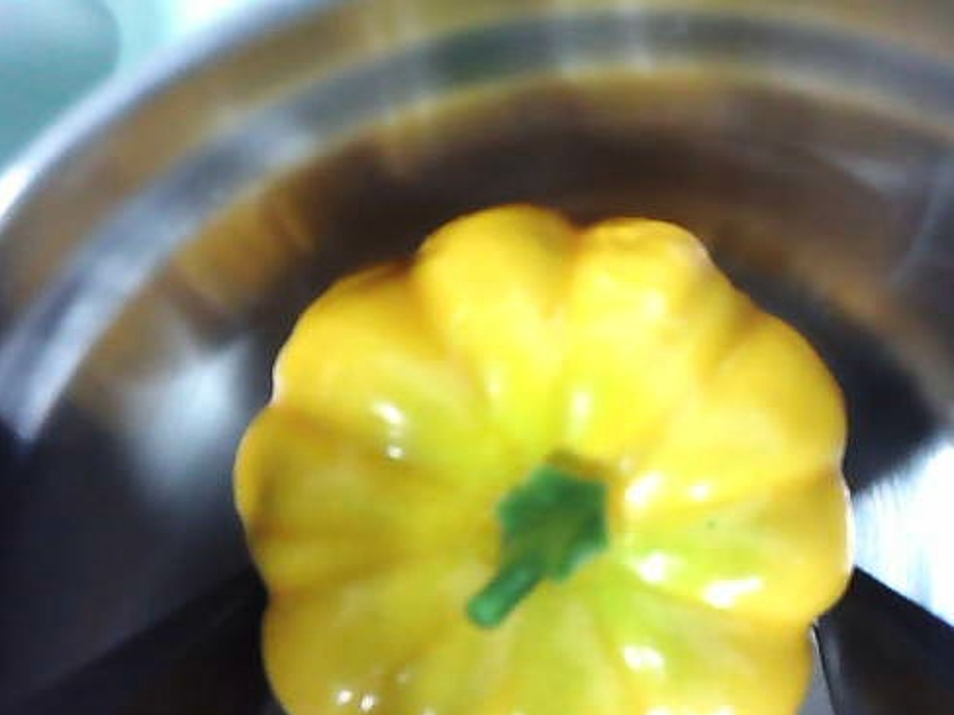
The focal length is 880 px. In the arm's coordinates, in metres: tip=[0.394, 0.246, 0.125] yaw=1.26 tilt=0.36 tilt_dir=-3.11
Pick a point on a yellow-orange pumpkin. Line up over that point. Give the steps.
Yellow-orange pumpkin: pixel (551, 512)
Spot straight below the gripper: (553, 585)
Offset right in the picture ≈ 0.002 m
Offset up in the picture ≈ 0.014 m
Picture right, in the arm's axes = (cos(yaw), sin(yaw)) = (cos(1.26), sin(1.26)) = (0.306, 0.952)
Picture up, in the arm's axes = (-sin(yaw), cos(yaw)) = (-0.952, 0.306)
Move = offset right × picture right + offset up × picture up = 0.002 × (0.306, 0.952) + 0.014 × (-0.952, 0.306) = (-0.013, 0.006) m
Goal = tip + move = (0.394, 0.246) + (-0.013, 0.006) = (0.381, 0.252) m
Length of the move = √((-0.013)² + 0.006²) = 0.014 m
Lined up already (within 0.02 m)? 0.014 < 0.02, so yes
